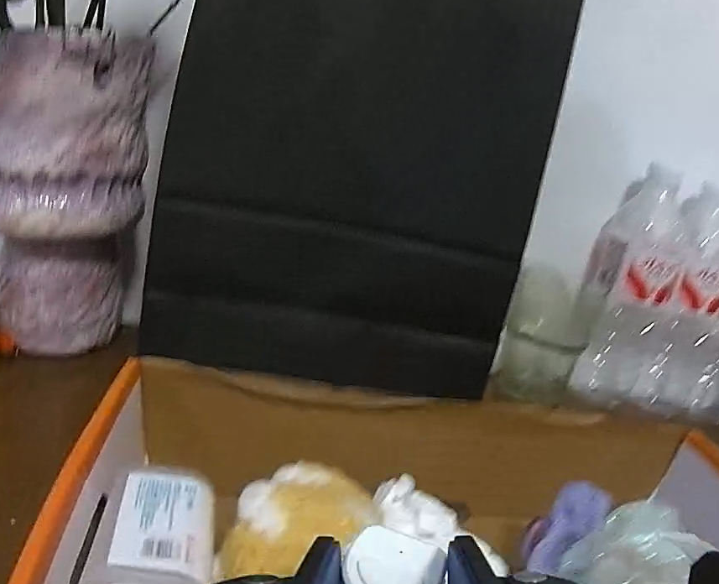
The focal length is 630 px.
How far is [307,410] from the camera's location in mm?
309

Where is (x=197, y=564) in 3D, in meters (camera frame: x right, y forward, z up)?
(-0.051, 0.174, -0.082)

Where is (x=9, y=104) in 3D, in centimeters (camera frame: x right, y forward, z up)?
(-23.7, 36.8, 13.7)

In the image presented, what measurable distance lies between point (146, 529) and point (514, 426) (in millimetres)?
210

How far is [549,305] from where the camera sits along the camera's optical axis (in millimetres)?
532

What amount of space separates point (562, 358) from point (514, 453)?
0.665ft

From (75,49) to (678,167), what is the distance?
509 mm

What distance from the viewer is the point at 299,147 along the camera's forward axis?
0.403 metres

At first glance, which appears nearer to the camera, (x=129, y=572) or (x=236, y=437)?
(x=129, y=572)

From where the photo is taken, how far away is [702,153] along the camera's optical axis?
1.718 ft

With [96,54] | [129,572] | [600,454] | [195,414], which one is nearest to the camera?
[129,572]

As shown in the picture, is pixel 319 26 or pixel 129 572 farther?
pixel 319 26

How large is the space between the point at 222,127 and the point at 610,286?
1.118 ft

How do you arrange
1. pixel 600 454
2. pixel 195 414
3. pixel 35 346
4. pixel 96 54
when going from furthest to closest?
pixel 35 346
pixel 96 54
pixel 600 454
pixel 195 414

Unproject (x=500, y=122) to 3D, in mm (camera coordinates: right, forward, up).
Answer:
(91, 400, 115)

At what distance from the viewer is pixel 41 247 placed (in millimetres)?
412

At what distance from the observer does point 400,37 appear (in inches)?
15.33

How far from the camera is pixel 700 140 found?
519 millimetres

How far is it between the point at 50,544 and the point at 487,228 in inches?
13.21

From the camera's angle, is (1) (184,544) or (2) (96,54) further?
(2) (96,54)

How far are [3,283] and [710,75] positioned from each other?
0.632 meters

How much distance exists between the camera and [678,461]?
1.125ft

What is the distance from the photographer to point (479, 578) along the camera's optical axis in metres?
0.103
